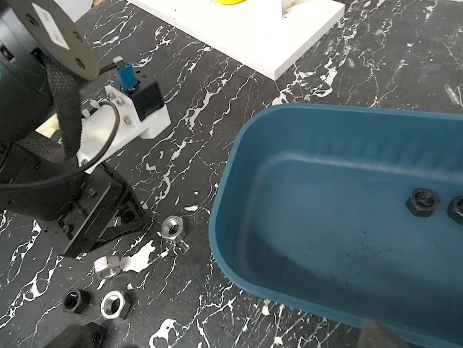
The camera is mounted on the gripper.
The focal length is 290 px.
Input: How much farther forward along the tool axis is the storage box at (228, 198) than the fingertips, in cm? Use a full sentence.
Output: The along-axis distance from the fingertips to the storage box at (228, 198) works out to 15.1 cm.
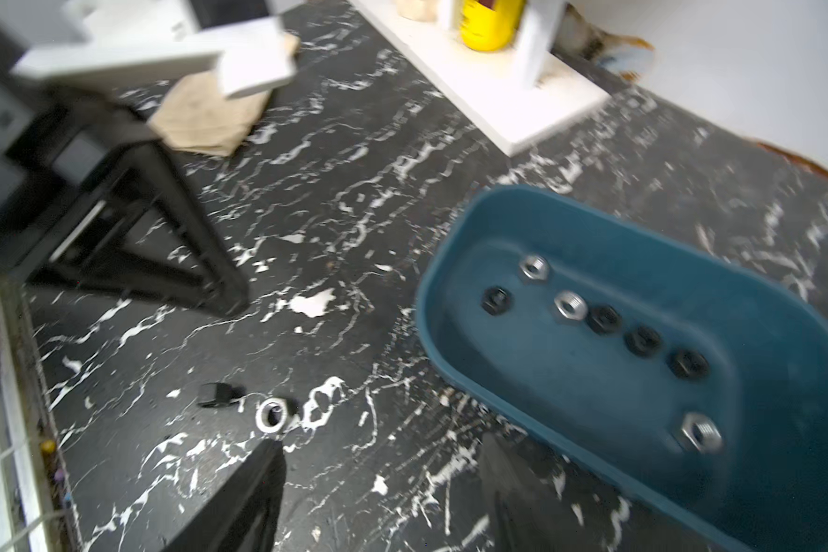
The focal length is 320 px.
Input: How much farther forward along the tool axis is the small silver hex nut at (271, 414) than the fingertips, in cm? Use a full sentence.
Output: The along-axis distance from the fingertips to the small silver hex nut at (271, 414) works out to 11.3 cm.
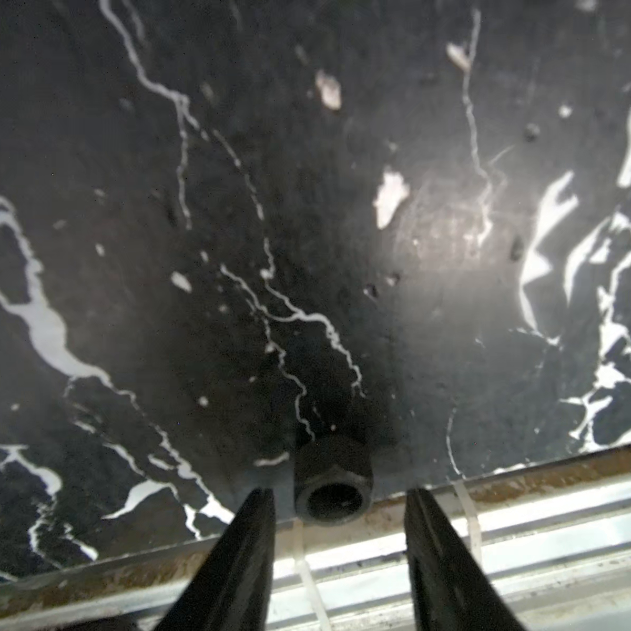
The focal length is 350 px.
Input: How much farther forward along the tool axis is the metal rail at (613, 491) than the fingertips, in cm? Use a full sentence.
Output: The along-axis distance from the fingertips to the metal rail at (613, 491) works out to 2.0 cm.
